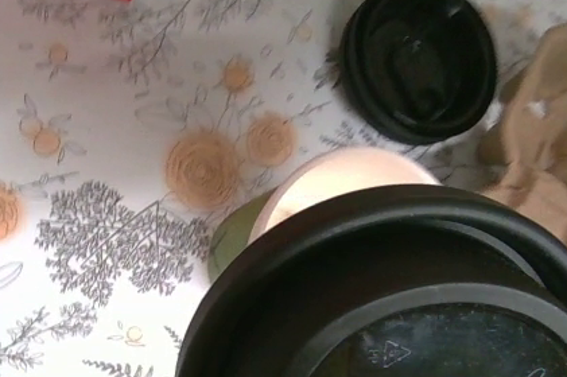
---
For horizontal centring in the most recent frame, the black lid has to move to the left.
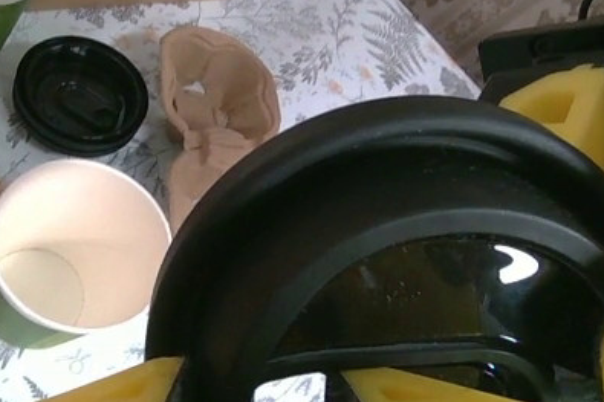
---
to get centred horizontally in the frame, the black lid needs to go right.
